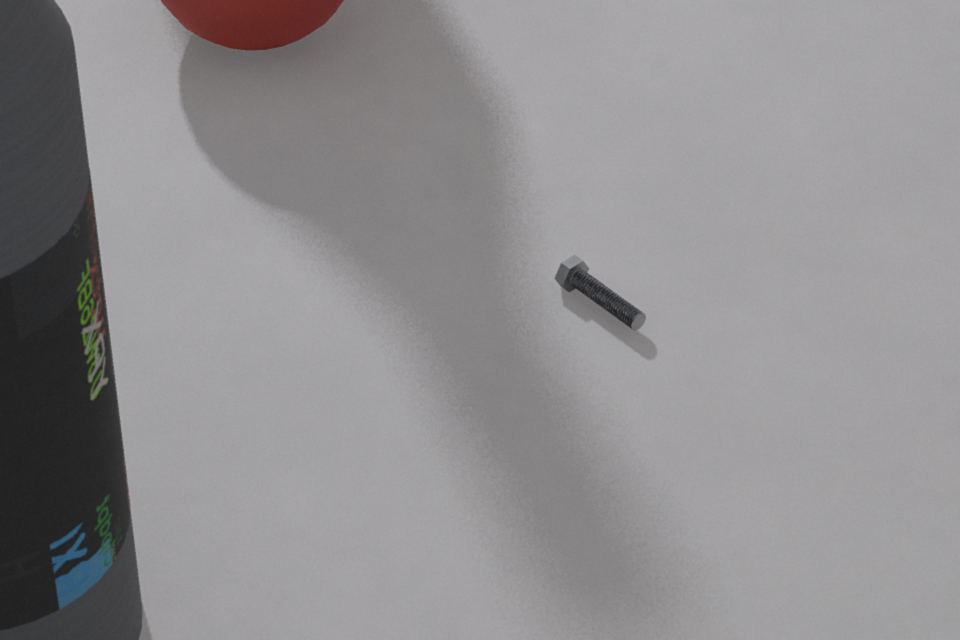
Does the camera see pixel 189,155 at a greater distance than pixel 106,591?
Yes
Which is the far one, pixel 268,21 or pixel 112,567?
pixel 268,21
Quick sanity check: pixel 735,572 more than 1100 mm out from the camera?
No
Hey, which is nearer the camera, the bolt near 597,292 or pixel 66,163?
pixel 66,163
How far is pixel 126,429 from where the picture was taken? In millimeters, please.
800
